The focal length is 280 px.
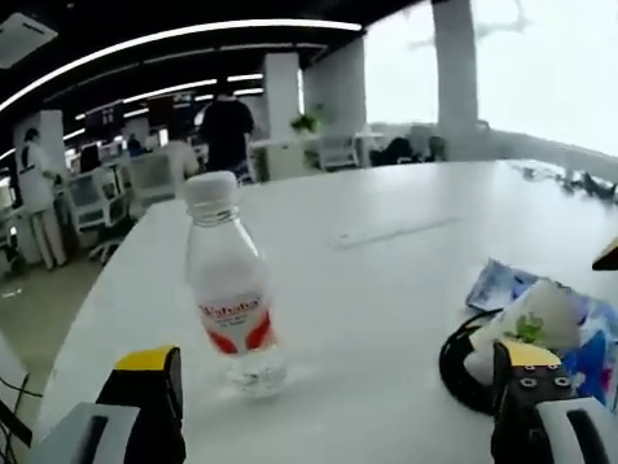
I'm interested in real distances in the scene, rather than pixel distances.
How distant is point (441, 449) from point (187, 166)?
256.5 cm

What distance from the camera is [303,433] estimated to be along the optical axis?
0.549ft

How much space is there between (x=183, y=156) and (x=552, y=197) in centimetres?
254.3

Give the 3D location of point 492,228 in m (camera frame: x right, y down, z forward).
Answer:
(0.365, -0.007, 0.461)

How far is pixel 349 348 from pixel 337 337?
0.019 metres

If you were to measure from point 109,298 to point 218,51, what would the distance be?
210.59 inches

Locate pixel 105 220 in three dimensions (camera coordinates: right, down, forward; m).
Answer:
(-1.939, -0.104, 2.091)

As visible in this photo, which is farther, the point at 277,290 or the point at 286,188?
the point at 286,188

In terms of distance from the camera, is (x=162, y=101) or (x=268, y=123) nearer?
(x=162, y=101)

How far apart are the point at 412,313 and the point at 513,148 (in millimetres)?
2666

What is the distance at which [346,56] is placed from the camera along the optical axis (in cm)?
436.5

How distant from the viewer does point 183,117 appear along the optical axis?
2702 mm

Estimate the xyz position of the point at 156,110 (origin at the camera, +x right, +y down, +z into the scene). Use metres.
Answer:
(-1.755, -1.356, 2.554)

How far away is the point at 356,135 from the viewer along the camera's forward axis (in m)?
3.203

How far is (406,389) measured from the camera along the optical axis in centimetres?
19.3

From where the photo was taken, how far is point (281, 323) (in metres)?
0.293

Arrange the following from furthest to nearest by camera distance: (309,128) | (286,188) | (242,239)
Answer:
(309,128) > (286,188) > (242,239)

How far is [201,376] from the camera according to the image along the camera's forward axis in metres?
0.224

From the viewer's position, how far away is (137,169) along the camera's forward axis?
211.7 centimetres

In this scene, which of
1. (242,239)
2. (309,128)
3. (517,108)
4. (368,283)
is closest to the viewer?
(242,239)

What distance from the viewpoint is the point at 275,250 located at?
1.523 feet

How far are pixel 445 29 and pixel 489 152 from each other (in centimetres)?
207.4
